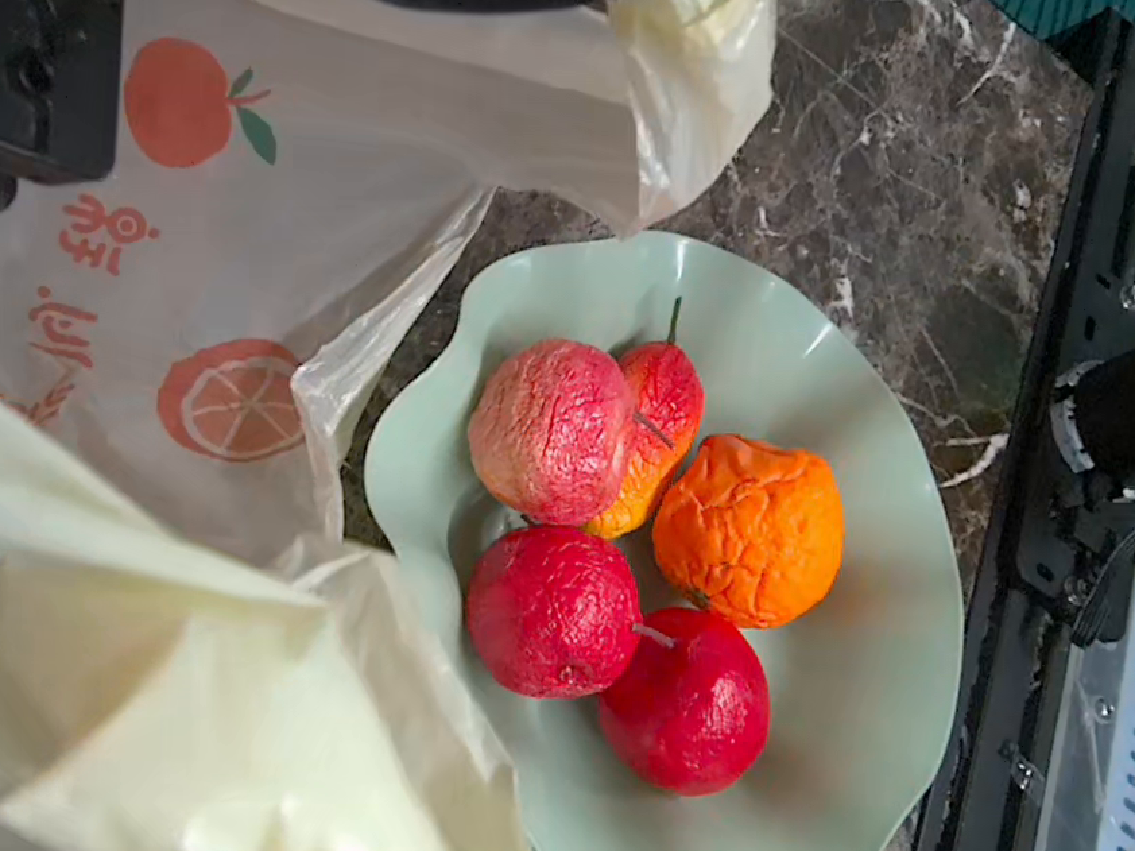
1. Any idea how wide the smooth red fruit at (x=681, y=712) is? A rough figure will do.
5 centimeters
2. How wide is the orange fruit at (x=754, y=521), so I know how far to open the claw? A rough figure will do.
7 centimeters
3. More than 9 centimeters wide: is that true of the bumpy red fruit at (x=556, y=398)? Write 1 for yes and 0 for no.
0
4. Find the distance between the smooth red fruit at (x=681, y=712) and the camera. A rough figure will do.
30 centimeters
